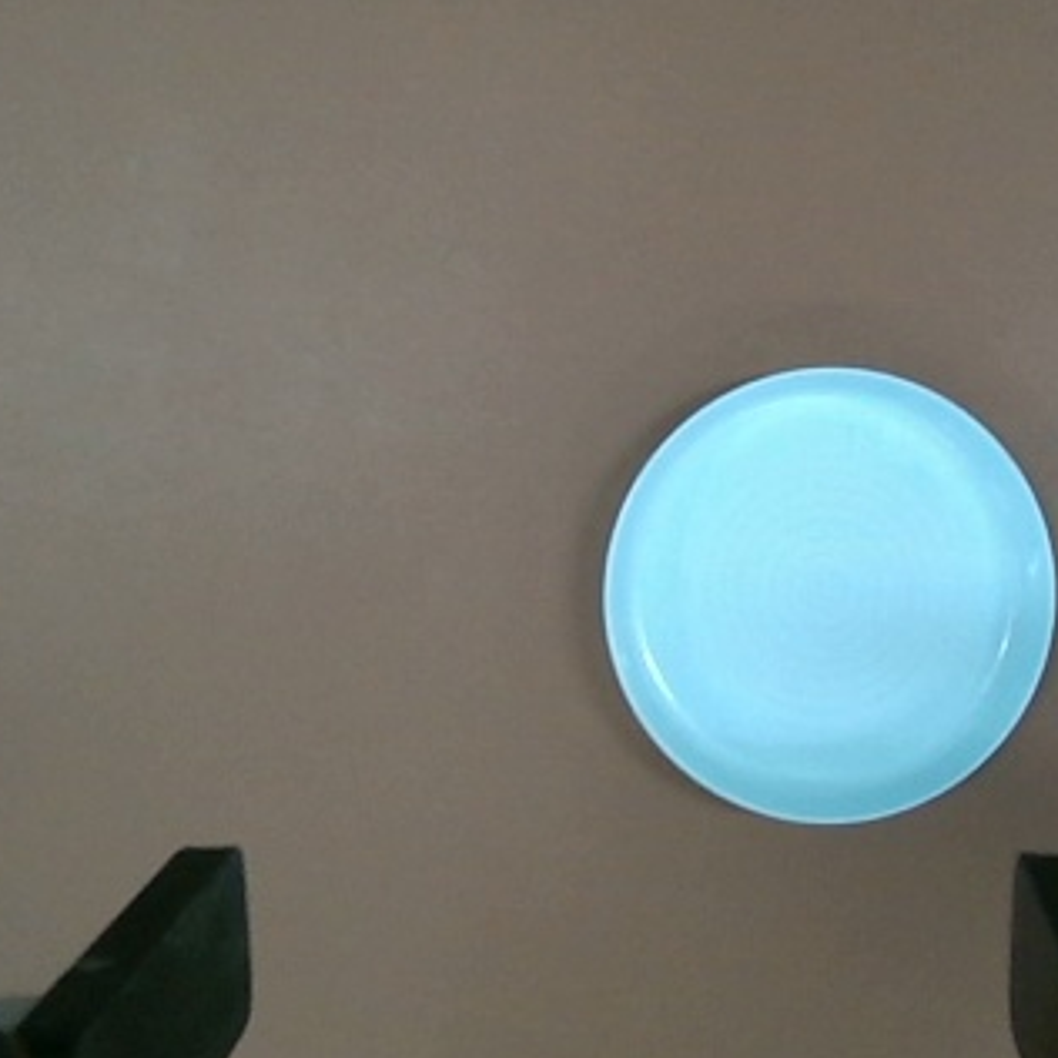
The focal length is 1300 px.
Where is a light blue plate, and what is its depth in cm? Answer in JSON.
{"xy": [828, 587], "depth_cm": 54.5}
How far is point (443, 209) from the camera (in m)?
0.543
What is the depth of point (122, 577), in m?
0.528
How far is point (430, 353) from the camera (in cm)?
54.0
